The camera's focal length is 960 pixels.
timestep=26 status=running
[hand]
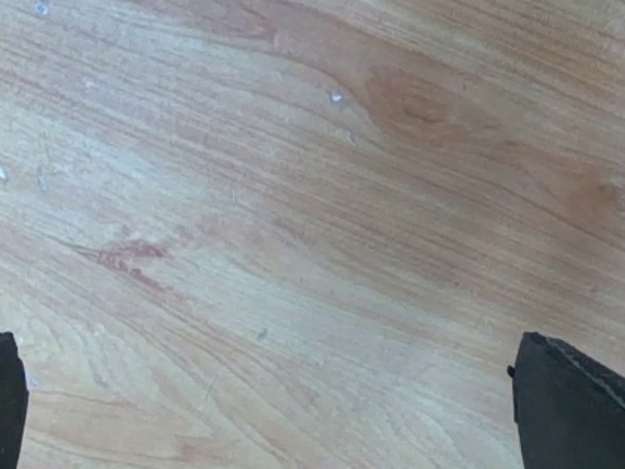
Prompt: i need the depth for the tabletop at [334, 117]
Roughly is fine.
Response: ~21 cm

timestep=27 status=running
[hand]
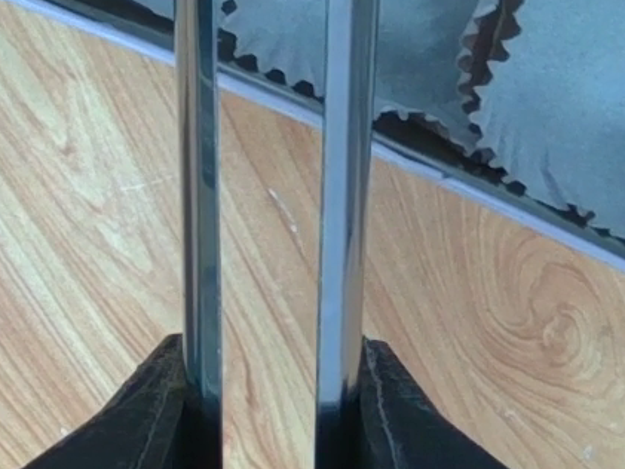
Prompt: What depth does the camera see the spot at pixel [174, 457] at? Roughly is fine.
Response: ~10 cm

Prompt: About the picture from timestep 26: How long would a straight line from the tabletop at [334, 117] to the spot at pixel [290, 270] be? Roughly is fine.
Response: ~4 cm

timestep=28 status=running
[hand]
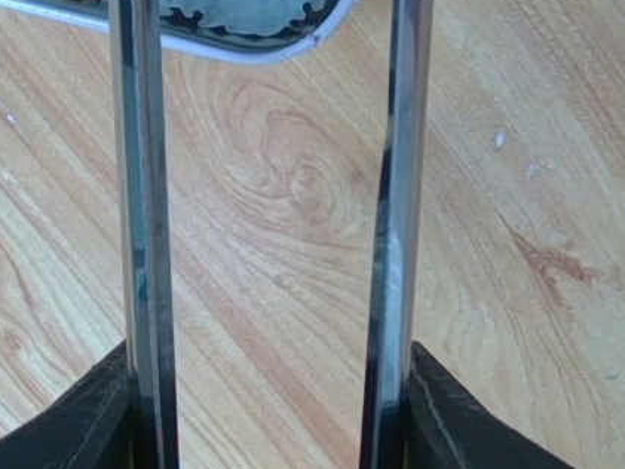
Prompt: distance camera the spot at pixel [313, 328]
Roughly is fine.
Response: ~25 cm

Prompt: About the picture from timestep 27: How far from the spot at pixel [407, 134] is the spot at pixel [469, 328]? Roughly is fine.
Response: ~8 cm

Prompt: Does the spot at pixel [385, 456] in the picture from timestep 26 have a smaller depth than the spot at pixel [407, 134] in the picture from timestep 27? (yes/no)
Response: no

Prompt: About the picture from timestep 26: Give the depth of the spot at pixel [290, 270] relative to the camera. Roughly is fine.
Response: ~22 cm

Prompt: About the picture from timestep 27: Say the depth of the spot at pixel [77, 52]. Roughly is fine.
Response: ~21 cm

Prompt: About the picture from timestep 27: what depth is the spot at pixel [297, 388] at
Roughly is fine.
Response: ~25 cm

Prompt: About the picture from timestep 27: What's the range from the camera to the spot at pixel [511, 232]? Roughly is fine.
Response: ~24 cm

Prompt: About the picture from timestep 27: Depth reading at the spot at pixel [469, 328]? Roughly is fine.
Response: ~25 cm

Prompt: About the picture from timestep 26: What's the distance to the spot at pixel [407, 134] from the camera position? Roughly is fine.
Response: ~21 cm

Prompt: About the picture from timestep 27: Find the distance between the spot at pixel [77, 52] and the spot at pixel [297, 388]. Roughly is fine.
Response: ~10 cm

